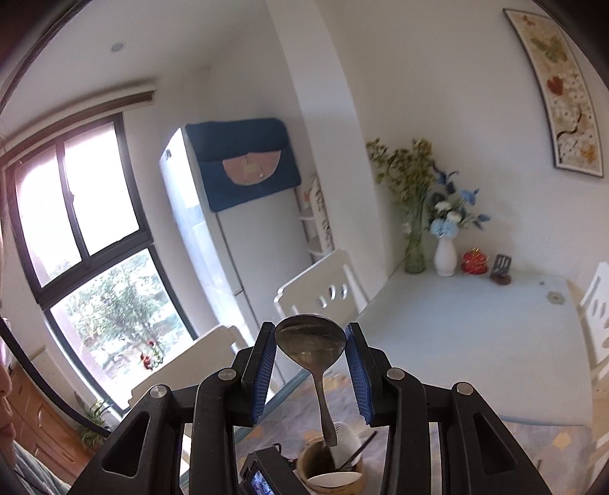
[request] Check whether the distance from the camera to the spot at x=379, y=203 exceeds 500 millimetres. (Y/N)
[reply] Y
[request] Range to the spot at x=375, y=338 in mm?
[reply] 628
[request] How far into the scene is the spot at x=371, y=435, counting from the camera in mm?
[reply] 359
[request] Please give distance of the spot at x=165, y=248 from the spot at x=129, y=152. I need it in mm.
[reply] 740
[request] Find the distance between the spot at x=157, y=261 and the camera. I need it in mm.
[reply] 1411
